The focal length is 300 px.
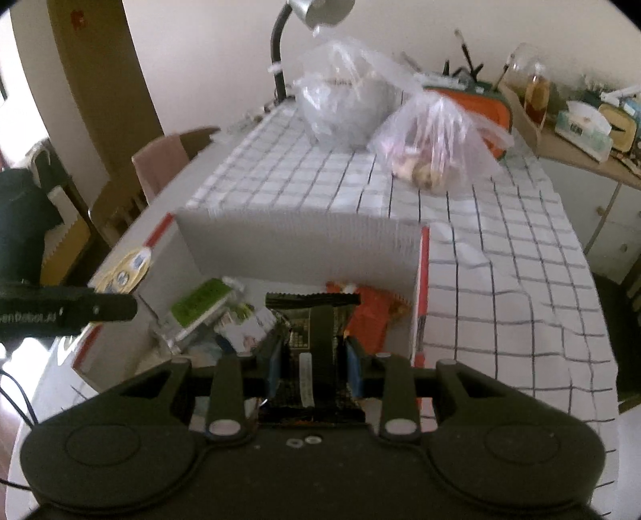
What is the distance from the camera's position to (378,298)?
11.39 inches

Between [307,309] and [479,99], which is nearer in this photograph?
[307,309]

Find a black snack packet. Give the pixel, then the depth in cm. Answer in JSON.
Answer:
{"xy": [312, 332], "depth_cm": 12.8}

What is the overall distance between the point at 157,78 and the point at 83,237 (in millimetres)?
1196

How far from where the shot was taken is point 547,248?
0.34m

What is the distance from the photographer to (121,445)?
4.2 centimetres

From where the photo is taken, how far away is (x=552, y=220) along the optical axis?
14.71 inches

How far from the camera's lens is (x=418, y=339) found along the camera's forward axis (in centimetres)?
18.7

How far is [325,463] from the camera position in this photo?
47mm

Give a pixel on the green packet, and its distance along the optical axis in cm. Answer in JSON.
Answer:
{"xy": [200, 308], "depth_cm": 31.2}

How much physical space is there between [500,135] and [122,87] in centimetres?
246.8

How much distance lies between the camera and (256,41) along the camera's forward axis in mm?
717

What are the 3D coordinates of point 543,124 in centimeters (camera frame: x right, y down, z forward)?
(57.1, -37.1, 51.5)

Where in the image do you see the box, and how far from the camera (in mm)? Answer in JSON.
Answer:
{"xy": [305, 240], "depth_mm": 300}

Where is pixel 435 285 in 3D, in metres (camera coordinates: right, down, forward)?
(0.141, 0.015, 0.331)

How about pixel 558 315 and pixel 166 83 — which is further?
pixel 166 83

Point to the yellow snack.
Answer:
(124,272)

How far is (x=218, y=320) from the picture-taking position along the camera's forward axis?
0.32 meters

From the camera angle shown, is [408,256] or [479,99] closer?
[408,256]

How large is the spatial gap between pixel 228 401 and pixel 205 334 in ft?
0.86

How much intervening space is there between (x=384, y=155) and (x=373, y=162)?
0.126ft
